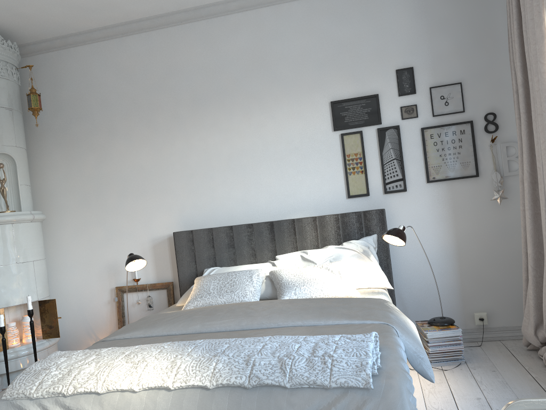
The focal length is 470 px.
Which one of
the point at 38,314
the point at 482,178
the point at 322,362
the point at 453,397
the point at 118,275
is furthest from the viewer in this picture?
the point at 118,275

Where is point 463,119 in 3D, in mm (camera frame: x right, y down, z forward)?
(1407, -696, 3489)

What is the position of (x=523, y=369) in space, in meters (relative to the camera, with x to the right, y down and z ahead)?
(1.51, 0.94, 2.85)

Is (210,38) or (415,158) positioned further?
(210,38)

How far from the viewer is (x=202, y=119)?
3912 mm

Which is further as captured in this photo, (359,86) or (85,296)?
(85,296)

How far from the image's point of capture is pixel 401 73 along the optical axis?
11.7 ft

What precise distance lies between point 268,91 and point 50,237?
233 cm

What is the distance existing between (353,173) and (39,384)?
8.46 feet

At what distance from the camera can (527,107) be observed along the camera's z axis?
9.72 ft

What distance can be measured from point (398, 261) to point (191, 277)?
1629 mm

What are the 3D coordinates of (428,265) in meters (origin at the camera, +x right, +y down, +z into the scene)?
(1.17, 0.39, 3.57)

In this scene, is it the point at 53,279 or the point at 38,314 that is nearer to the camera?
the point at 38,314

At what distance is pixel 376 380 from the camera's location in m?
1.56

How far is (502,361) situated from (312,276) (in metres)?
1.34

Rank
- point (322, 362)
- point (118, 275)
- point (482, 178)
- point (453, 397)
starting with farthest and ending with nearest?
point (118, 275), point (482, 178), point (453, 397), point (322, 362)

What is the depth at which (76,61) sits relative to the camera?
4.14 metres

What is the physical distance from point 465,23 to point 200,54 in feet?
6.77

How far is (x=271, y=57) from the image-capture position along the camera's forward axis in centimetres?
378

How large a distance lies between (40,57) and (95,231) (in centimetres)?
163

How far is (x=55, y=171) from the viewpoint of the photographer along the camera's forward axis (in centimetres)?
421

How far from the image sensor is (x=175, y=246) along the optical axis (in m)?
3.82

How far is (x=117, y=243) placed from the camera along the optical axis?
162 inches
